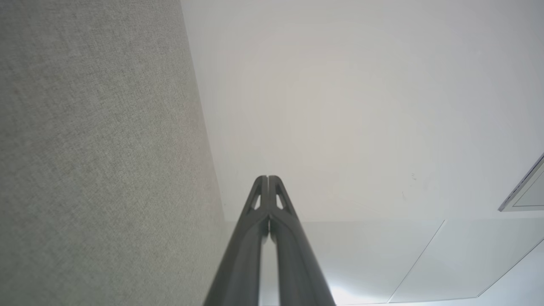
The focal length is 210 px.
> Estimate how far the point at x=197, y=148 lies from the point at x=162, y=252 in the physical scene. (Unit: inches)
~6.7 in
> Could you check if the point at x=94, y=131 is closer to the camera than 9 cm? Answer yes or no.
No
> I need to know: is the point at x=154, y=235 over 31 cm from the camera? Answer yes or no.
No
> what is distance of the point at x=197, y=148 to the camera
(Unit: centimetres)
~35.8 cm
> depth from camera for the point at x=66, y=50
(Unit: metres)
~0.133 m
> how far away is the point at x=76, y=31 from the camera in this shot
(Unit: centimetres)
~14.0 cm
